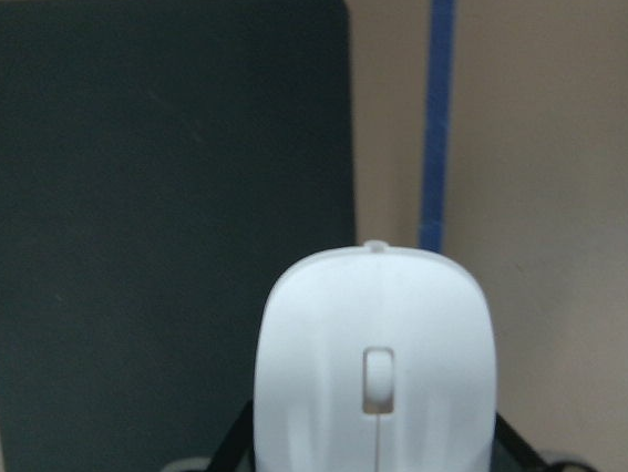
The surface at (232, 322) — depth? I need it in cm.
roughly 21.2 cm

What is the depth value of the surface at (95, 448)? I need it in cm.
roughly 22.5 cm

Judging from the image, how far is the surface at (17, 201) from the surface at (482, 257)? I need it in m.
roughly 0.188 m

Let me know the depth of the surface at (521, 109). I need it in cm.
roughly 19.7 cm

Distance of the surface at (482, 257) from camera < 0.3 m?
yes

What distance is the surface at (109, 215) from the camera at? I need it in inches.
roughly 8.1 in

